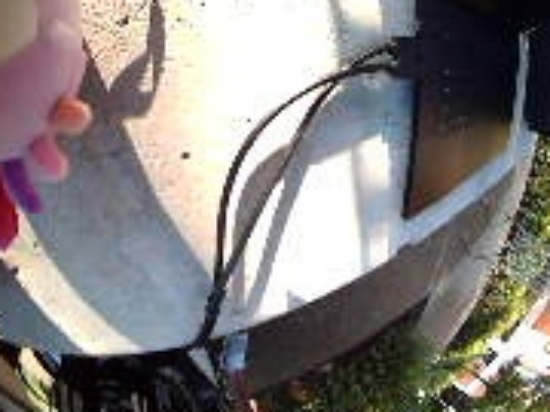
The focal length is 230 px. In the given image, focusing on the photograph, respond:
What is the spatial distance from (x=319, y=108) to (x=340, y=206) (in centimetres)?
9.4

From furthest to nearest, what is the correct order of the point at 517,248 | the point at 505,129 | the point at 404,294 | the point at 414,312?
the point at 517,248, the point at 414,312, the point at 404,294, the point at 505,129

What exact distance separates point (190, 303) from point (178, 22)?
0.202 metres

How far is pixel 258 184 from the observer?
0.526 ft

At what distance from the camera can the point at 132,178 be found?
0.130m

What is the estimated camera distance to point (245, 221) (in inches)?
6.76

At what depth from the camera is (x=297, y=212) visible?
0.614 feet

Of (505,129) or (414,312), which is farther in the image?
(414,312)

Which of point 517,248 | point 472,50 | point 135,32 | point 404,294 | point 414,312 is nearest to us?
point 135,32

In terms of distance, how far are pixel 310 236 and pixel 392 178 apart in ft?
0.330

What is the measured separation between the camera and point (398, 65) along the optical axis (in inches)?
5.47

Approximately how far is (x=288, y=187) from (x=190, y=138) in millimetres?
78

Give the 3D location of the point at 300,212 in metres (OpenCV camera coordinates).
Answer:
(0.021, 0.005, 0.189)

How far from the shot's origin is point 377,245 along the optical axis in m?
0.256

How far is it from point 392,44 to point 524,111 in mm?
565

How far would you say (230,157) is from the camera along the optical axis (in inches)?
5.66

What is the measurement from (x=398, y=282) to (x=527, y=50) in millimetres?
1425

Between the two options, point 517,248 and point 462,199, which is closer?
point 462,199

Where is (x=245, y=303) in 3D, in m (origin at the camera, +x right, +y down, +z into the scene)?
(-0.029, 0.092, 0.220)

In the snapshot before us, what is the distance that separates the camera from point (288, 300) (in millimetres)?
241

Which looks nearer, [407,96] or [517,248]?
[407,96]

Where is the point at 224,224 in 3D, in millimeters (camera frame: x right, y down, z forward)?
(-32, 12, 154)

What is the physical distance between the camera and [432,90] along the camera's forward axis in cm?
16.0
